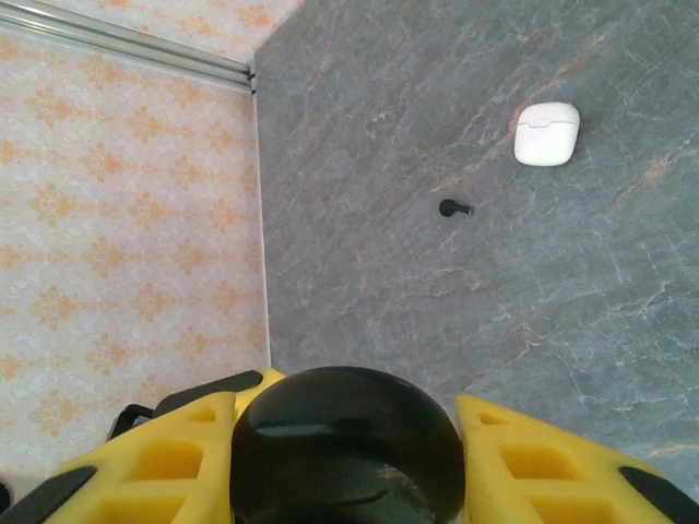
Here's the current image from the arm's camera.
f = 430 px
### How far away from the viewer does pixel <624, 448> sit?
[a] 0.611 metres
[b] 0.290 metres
[b] 0.290 metres

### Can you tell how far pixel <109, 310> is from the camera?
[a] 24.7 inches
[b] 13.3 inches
[a] 24.7 inches

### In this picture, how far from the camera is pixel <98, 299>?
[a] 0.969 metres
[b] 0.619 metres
[b] 0.619 metres

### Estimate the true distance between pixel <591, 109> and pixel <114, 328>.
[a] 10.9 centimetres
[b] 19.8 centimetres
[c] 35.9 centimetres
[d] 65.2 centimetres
[d] 65.2 centimetres

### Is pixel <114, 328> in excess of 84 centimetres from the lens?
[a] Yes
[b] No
[b] No

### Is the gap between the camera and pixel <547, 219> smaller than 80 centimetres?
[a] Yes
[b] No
[a] Yes

